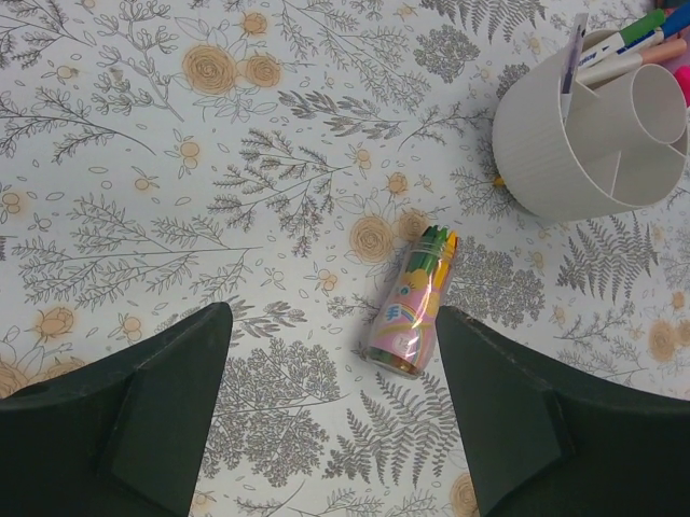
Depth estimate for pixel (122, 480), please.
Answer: around 7.7 centimeters
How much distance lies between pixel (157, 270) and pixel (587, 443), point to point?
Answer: around 28.4 centimeters
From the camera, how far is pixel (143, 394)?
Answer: around 8.5 centimeters
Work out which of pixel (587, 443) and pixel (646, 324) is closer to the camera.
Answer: pixel (587, 443)
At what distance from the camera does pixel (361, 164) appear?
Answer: around 35.6 centimeters
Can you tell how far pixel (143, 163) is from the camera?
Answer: around 29.8 centimeters
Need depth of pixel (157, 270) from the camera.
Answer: around 29.5 centimeters
